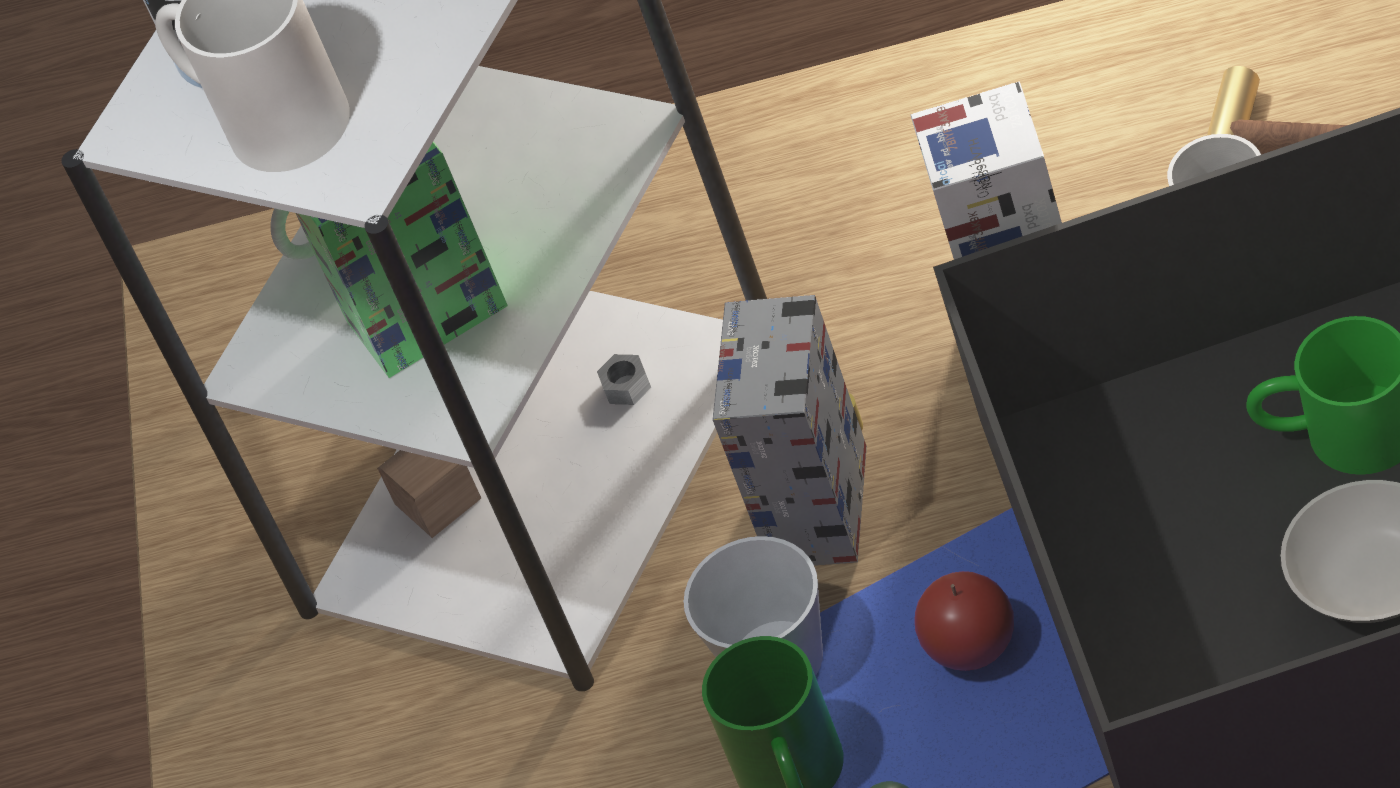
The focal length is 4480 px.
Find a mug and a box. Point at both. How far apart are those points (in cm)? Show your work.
Mug: pixel (1343, 395), depth ≈ 304.1 cm
Box: pixel (790, 427), depth ≈ 294.5 cm
Difference in the image plane ≈ 37.8 cm
Depth difference = 304.1 - 294.5 = 9.6 cm
Distance = √(difference in the image plane² + depth difference²) = √(37.8² + 9.6²) = 39.0 cm
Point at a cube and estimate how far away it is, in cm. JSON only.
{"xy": [429, 489], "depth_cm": 312.2}
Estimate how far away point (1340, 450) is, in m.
2.99
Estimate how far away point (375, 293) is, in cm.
287.3
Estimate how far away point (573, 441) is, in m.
3.18
